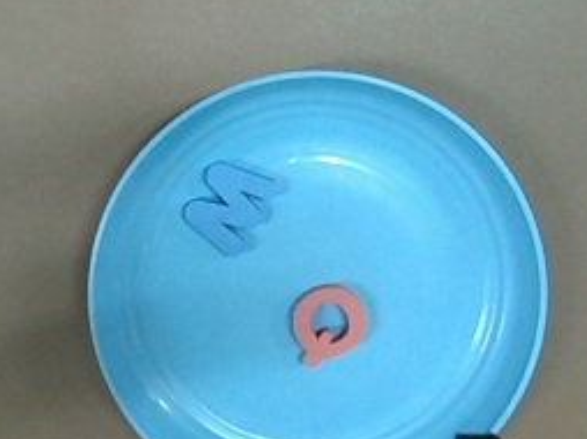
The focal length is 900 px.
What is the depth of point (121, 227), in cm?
39.2
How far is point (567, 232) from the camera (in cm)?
40.4
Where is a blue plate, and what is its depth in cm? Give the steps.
Position in the image: (317, 280)
Opposite edges: (91, 294), (546, 294)
Span in the image = 546 - 91 = 455 px
Real span ~ 19.7 cm
Depth = focal length * real span / span in the image = 900 * 19.7 / 455 = 39.0 cm
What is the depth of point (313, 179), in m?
0.400
